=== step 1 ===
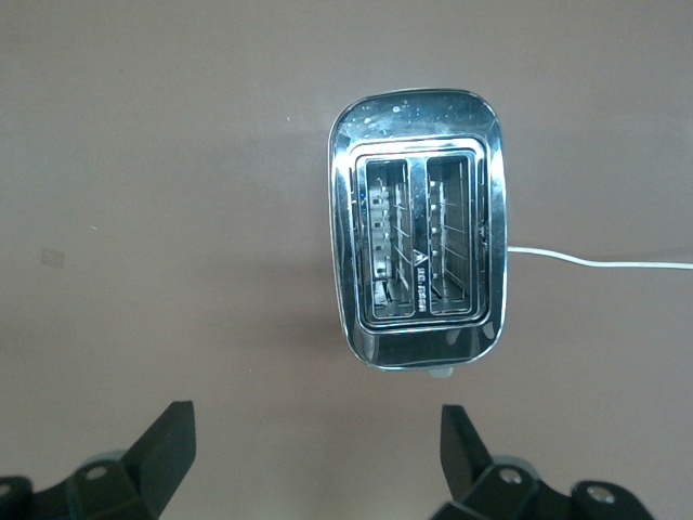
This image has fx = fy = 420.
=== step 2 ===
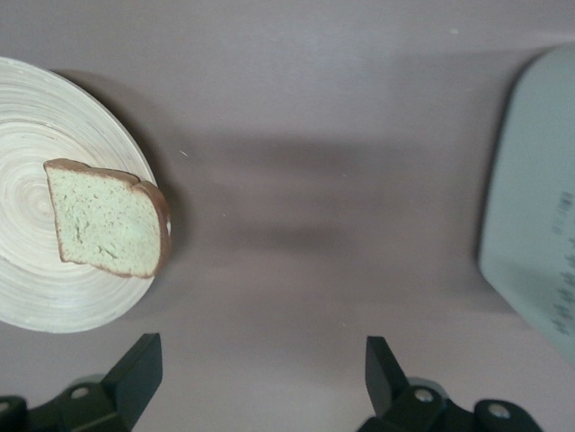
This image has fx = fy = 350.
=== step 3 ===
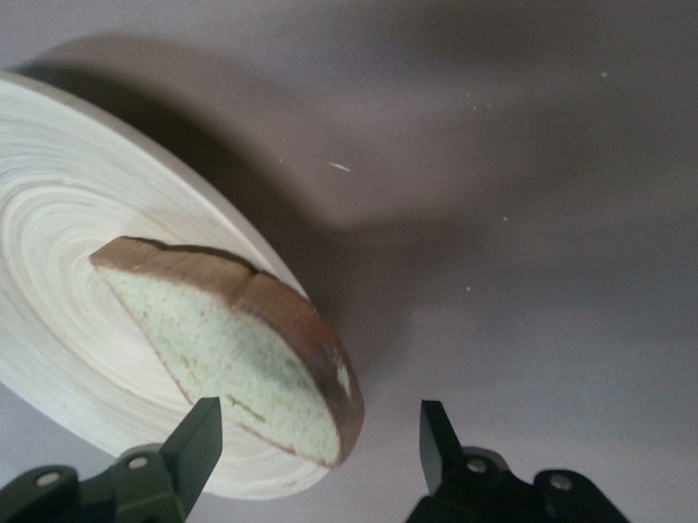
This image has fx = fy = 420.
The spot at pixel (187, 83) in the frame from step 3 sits 17.9 cm from the camera.
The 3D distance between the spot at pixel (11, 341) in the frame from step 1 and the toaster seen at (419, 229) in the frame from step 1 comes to 58.6 cm.
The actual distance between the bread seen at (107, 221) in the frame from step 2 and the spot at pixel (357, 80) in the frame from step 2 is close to 29.4 cm.
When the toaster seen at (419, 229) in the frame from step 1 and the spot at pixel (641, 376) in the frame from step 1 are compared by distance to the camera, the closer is the toaster seen at (419, 229) in the frame from step 1.
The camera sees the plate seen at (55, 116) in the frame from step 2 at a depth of 34.9 cm.
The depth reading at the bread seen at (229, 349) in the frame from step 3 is 18.8 cm.
